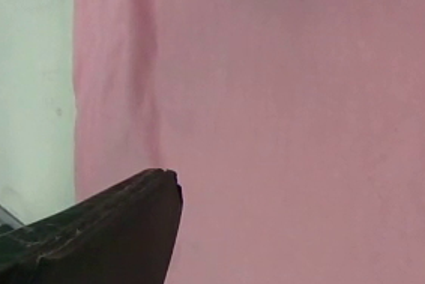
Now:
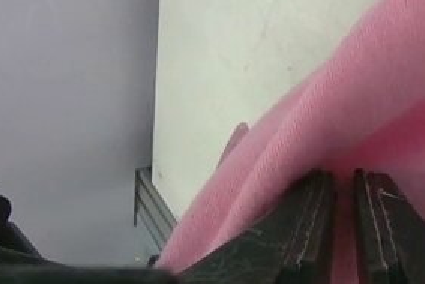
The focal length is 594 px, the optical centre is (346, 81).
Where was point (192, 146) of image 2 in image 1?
out of view
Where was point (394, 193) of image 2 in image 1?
on the gripper
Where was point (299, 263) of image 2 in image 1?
on the gripper
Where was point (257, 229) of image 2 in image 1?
on the gripper
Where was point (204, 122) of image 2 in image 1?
out of view
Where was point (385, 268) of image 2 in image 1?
on the gripper
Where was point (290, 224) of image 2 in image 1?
on the gripper
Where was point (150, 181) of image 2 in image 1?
out of view
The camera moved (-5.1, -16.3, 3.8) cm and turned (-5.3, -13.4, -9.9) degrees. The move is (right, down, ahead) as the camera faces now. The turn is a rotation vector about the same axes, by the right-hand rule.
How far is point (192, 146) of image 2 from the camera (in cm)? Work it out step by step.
Match in image 1: out of view, so can't triangulate
Depth ≈ 62.6 cm
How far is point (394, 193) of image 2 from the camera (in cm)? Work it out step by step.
Match in image 1: it moves with the camera, so can't triangulate
Depth ≈ 11.9 cm
